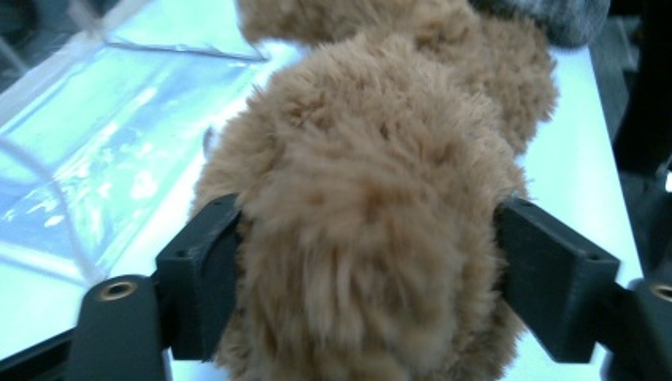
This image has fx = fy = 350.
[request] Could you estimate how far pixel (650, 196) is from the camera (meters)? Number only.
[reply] 0.326
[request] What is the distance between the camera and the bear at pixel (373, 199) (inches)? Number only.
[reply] 3.1
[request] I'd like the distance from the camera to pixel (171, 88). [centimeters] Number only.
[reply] 32.5
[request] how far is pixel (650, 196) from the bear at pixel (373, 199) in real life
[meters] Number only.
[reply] 0.383
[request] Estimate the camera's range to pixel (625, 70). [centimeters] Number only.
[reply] 120.7
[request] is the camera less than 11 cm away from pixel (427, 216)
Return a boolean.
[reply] true
